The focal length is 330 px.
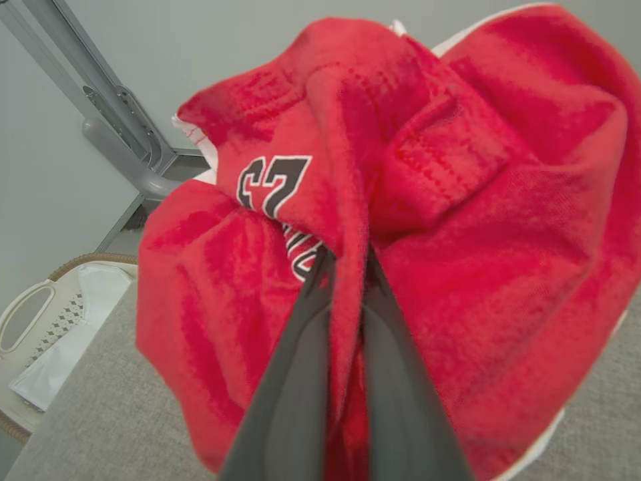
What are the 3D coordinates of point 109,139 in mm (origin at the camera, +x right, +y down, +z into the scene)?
(-361, -173, 559)

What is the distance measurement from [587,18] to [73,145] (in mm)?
721

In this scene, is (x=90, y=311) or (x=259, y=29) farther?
(x=90, y=311)

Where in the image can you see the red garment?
[496, 214]

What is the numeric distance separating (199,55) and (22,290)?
451 millimetres

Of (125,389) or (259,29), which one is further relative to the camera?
(259,29)

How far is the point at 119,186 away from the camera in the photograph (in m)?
0.606

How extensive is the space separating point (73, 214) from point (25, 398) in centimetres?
27.2

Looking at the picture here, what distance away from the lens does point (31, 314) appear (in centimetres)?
48.3

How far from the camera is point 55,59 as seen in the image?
0.476 meters

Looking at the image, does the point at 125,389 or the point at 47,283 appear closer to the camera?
the point at 125,389

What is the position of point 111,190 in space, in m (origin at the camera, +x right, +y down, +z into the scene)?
(-0.375, -0.091, 0.593)

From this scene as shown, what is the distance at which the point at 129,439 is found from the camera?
14.6cm

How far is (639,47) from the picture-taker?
0.326m

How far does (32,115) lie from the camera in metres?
0.459

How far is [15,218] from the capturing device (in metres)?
0.460

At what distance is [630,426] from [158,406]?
0.606ft

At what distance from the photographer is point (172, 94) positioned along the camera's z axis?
0.614 metres

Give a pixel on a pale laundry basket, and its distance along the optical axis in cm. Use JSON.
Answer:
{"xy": [22, 335], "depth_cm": 47.2}
